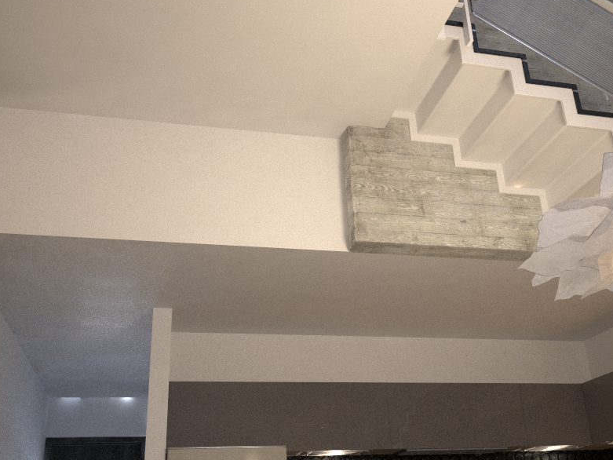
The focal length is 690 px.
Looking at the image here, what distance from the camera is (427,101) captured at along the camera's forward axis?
4452 mm

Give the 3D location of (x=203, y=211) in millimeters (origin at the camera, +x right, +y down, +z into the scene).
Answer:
(-623, -111, 4254)

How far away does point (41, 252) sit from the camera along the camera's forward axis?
420cm

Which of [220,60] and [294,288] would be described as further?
[294,288]

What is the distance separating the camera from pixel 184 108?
432cm

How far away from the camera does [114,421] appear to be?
8038 millimetres

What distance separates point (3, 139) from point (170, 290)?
1.46 m

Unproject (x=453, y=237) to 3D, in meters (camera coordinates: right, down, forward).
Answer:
(0.92, 0.05, 4.34)

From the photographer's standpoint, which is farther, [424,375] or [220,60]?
[424,375]

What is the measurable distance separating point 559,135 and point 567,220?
233 cm

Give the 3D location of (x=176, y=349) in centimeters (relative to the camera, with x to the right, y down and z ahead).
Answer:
(-107, 99, 576)

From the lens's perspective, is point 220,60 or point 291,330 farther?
point 291,330

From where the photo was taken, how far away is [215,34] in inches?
146

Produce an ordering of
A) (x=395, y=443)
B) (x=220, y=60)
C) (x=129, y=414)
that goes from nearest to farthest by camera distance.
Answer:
(x=220, y=60), (x=395, y=443), (x=129, y=414)

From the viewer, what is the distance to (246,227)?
4.27 m

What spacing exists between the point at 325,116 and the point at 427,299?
1.71 m

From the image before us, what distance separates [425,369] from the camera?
615 cm

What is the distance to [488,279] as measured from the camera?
490 cm

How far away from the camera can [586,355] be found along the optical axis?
6559 mm

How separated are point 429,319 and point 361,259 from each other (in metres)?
1.56

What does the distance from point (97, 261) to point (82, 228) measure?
366mm

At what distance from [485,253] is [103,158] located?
96.8 inches

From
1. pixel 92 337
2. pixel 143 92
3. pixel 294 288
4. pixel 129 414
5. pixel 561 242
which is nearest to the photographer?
pixel 561 242
